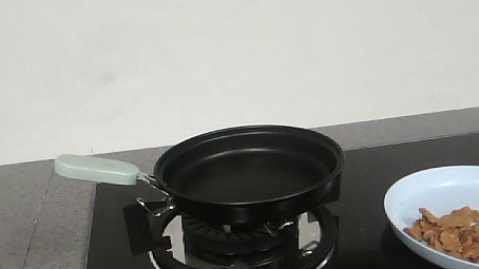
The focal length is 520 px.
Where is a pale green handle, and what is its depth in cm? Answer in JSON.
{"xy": [95, 169], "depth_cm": 40.2}
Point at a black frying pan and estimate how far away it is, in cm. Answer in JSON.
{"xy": [264, 173], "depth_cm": 49.1}
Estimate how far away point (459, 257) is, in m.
0.435
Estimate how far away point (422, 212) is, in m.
0.483
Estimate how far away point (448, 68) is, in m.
0.747
